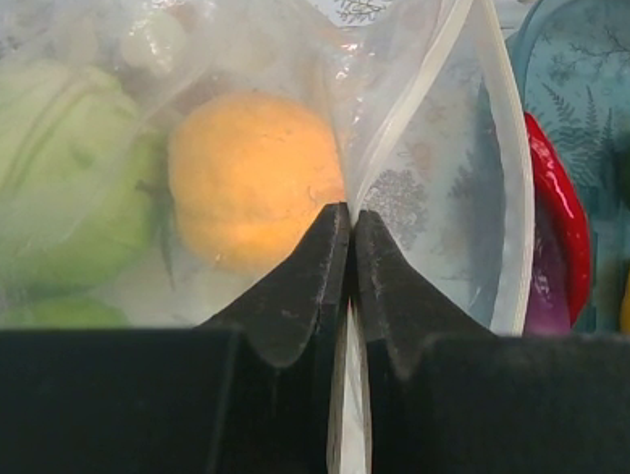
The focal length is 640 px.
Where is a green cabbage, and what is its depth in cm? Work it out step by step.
Location: (34, 180)
Endpoints: (19, 287), (47, 62)
Span in pixels = √((47 − 19)² + (287 − 62)²) = 227 px
Actual span ≈ 8.7 cm
Depth = focal length × actual span / span in pixels = 640 × 8.7 / 227 = 24.5 cm
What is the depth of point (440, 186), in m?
0.404
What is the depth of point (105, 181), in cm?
24.2
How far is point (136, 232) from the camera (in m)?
0.250
